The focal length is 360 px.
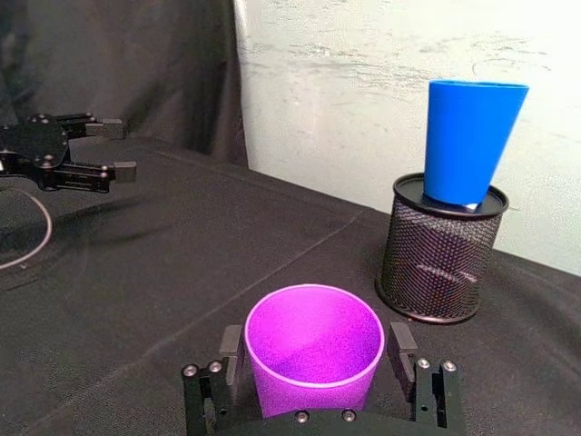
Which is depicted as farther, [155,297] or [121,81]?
[121,81]

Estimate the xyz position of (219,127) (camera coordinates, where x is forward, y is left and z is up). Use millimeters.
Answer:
(924, 182, 235)

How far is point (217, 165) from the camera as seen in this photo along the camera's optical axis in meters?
0.63

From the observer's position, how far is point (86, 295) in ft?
1.00

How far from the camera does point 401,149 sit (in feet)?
2.33

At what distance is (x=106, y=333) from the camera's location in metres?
0.27

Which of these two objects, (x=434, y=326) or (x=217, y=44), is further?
(x=217, y=44)

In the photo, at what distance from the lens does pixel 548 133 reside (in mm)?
538

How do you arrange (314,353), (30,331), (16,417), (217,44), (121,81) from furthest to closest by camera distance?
(217,44) → (121,81) → (30,331) → (16,417) → (314,353)

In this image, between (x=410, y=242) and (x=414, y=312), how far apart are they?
6.2cm

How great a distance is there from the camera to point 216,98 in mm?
897

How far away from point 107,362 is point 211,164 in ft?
1.43

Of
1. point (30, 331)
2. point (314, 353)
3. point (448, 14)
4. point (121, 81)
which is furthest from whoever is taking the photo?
point (121, 81)

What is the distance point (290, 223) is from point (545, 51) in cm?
45.0

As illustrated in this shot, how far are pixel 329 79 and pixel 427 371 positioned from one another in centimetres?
73.5

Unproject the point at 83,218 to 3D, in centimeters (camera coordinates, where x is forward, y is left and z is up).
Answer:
(43.5, 25.2, 0.0)

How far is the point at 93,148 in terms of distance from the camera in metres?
0.72

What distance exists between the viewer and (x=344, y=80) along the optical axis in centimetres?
74.9

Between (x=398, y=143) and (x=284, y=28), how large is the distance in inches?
14.90

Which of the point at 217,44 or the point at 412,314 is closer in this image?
the point at 412,314

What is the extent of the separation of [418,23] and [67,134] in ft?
1.89

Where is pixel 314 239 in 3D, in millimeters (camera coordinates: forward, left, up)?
(404, -28, -24)

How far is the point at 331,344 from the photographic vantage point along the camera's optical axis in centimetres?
17.0
